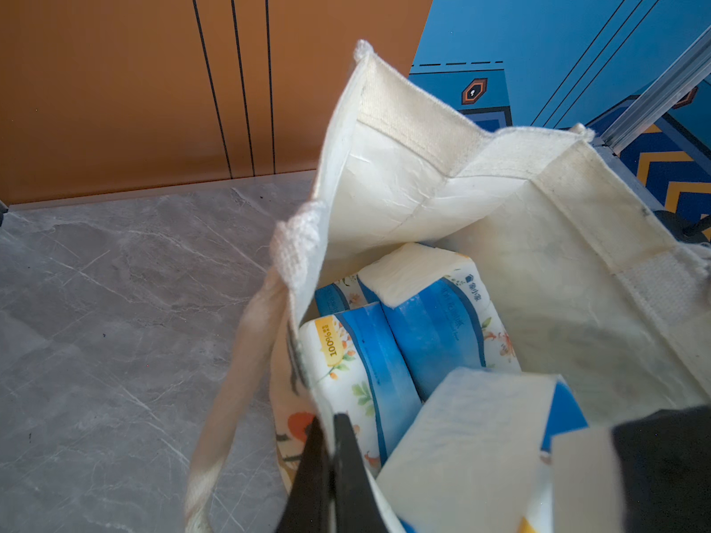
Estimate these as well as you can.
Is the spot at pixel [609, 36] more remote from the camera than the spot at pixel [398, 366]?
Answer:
yep
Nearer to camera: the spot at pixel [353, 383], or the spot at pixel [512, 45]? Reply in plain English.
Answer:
The spot at pixel [353, 383], it seems.
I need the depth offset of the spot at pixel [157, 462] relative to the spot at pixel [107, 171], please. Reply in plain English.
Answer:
About -4.4 inches.
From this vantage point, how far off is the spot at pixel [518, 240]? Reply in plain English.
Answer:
Estimated at 9.7 inches.
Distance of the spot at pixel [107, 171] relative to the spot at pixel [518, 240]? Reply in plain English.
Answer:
Just about 20.5 inches.
